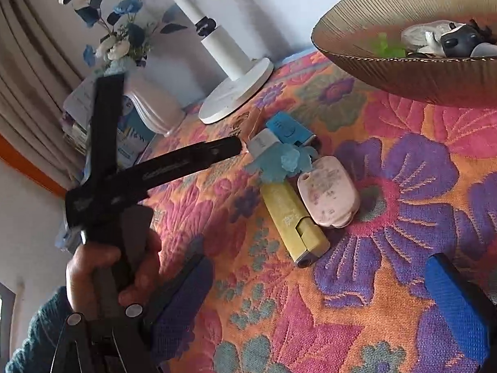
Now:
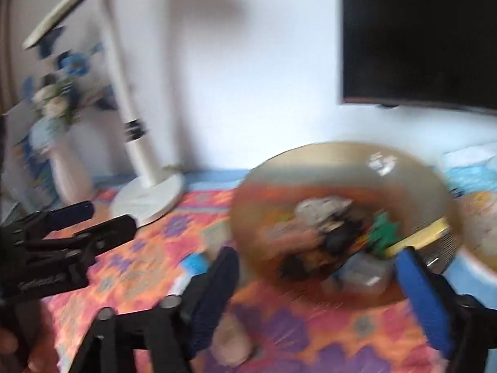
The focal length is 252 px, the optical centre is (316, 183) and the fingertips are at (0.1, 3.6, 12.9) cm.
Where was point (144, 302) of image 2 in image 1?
[227, 180]
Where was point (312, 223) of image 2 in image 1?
[428, 41]
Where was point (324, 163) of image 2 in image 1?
out of view
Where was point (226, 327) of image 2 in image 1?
[325, 171]
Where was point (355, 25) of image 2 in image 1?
out of view
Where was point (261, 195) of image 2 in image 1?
[359, 28]
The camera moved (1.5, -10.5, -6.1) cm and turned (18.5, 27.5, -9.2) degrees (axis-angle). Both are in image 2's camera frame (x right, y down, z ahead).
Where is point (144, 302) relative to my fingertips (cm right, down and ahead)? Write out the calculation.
Same point in image 1: (227, 180)
Lens distortion: too large to triangulate
Estimated depth ≈ 23.3 cm
Right of the camera ≈ -21.3 cm
Down from the camera ≈ 14.8 cm
Offset = (right, down, depth) - fingertips = (-21.3, 14.8, 23.3) - (0.1, 3.6, 12.9) = (-21.4, 11.2, 10.4) cm
Would the fingertips close on that exact spot? no
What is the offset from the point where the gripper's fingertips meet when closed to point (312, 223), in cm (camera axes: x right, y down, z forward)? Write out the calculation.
Same point in image 1: (428, 41)
Lens distortion: too large to triangulate
Estimated depth ≈ 32.7 cm
Right of the camera = (x - centre x) · depth / focal length = (312 - 316) · 32.7 / 252 = -0.5 cm
Down from the camera = (y - centre y) · depth / focal length = (223 - 183) · 32.7 / 252 = 5.2 cm
Offset = (right, down, depth) - fingertips = (-0.5, 5.2, 32.7) - (0.1, 3.6, 12.9) = (-0.6, 1.6, 19.8) cm
Would the fingertips close on that exact spot? no
